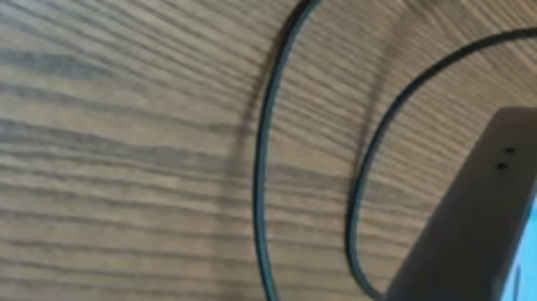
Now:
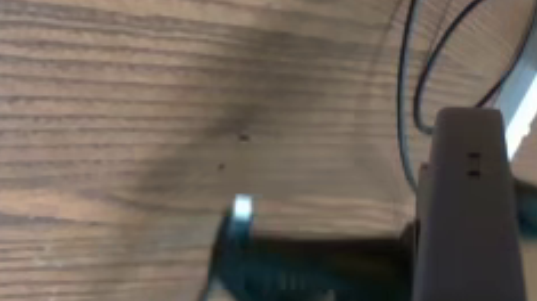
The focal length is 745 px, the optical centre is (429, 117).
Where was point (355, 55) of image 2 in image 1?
[181, 170]
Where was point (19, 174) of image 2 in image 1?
out of view
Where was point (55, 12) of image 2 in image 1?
out of view
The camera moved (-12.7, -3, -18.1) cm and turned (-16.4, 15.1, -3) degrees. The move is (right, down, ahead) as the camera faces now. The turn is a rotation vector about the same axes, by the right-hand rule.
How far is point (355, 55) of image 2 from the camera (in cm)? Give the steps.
Same point in image 1: (181, 170)
Lens distortion: small
Without the rotation = (181, 170) rotated by (16.4, -15.1, 3) degrees = (-73, -76)
Shift in x = -73 - 355 = -428 px
Pixels from centre = -73 - 429 = -502 px
Depth = (focal length * move right - pixels from centre * move ahead) / shift = (745 * (-12.7) - (-502) * (-18.1)) / (-428) = (-9461.5 - 9086.2) / (-428) = -18547.7 / (-428) = 43.3 cm
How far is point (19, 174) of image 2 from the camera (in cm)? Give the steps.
Same point in image 1: out of view, so can't triangulate
Estimated depth: about 27.3 cm
